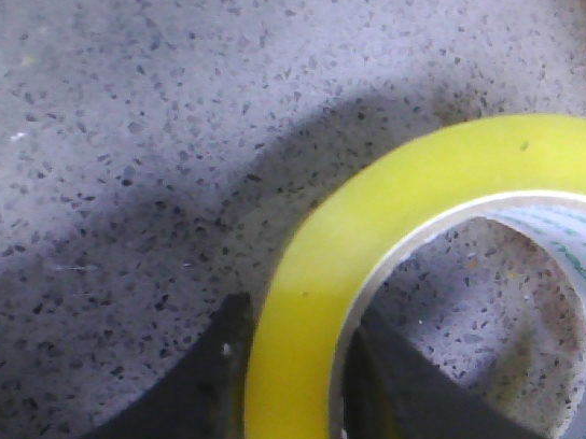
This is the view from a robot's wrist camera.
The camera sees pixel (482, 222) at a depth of 0.159 m.
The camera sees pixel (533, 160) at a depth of 0.097 m.
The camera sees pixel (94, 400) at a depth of 0.128 m.
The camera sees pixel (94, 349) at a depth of 0.129 m.
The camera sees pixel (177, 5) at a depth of 0.136 m.
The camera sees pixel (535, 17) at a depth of 0.166 m.
